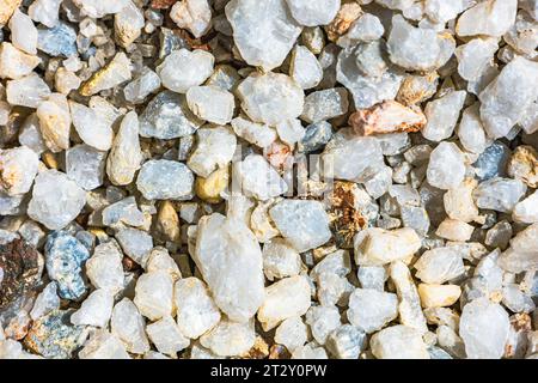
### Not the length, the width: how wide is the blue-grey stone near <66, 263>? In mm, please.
9 millimeters wide.

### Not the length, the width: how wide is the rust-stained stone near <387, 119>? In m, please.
roughly 0.006 meters

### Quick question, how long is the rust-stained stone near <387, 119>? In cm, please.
I'd guess 1.5 centimeters.

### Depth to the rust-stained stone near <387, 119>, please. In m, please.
Roughly 0.263 meters.

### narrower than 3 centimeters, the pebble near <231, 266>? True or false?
True

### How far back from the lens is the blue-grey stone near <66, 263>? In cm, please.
Close to 26.5 centimeters.

